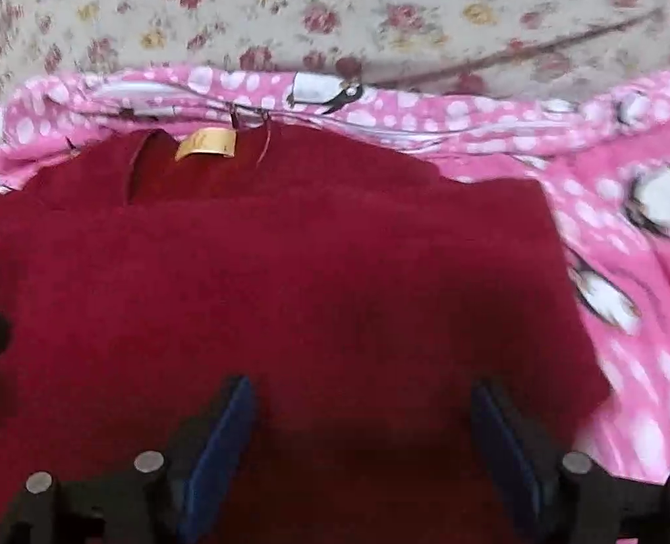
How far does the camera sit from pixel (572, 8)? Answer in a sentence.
In this image, the depth of pixel (572, 8) is roughly 23.2 cm.
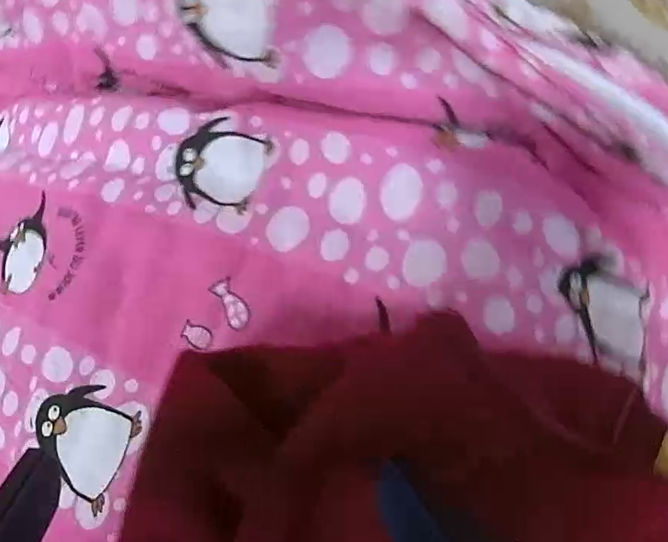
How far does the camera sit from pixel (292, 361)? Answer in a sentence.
In this image, the depth of pixel (292, 361) is roughly 16.0 cm.
